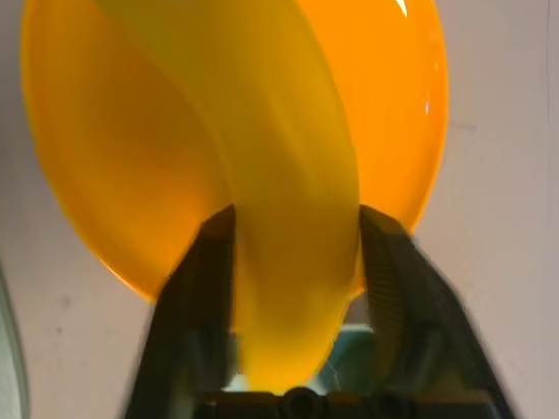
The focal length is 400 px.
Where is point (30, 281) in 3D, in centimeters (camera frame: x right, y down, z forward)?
(-9.3, 2.7, 14.6)

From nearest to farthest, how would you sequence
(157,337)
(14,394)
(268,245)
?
1. (157,337)
2. (268,245)
3. (14,394)

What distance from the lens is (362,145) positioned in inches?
8.27

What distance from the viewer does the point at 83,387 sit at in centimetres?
16.2

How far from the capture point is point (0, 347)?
0.470 ft

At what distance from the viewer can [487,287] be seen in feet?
0.96

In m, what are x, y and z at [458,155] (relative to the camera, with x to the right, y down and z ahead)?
(0.112, -0.034, 0.254)

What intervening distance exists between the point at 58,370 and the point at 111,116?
0.337 feet

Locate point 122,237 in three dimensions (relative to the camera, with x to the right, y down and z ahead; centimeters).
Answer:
(-6.3, 1.1, 15.9)

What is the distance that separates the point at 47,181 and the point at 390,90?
168mm

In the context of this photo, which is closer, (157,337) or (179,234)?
(157,337)

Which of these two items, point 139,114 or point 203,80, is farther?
point 139,114

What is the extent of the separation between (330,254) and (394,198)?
11.8 centimetres

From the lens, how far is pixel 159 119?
0.513ft

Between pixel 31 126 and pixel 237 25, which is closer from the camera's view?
pixel 237 25

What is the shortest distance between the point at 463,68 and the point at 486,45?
1.08 inches

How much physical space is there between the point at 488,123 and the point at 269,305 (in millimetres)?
219

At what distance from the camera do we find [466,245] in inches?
10.68

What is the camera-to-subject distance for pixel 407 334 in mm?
83

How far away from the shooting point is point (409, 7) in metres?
0.21

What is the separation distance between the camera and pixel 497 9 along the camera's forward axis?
256 millimetres

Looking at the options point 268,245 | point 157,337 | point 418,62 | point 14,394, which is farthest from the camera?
point 418,62

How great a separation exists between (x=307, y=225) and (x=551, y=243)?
0.991 ft
